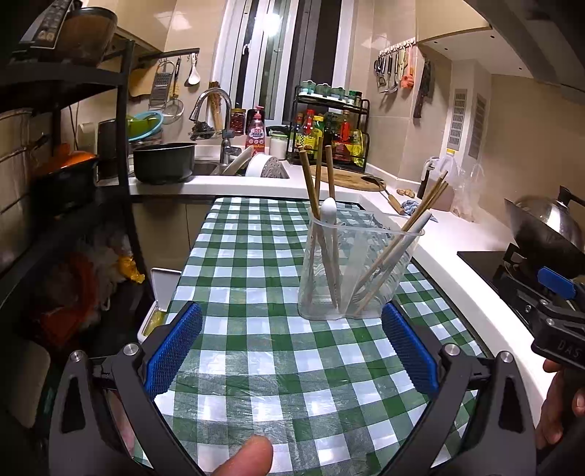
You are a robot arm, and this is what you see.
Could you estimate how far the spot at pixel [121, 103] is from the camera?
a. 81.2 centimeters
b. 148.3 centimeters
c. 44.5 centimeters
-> c. 44.5 centimeters
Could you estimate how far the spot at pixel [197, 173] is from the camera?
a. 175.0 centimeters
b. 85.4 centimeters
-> b. 85.4 centimeters
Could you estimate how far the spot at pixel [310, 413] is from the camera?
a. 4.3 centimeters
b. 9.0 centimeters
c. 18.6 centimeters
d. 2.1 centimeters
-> c. 18.6 centimeters
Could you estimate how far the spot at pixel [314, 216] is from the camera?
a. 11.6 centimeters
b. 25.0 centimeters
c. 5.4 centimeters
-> b. 25.0 centimeters
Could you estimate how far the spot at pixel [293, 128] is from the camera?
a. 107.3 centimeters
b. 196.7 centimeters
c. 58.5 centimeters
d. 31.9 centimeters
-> a. 107.3 centimeters
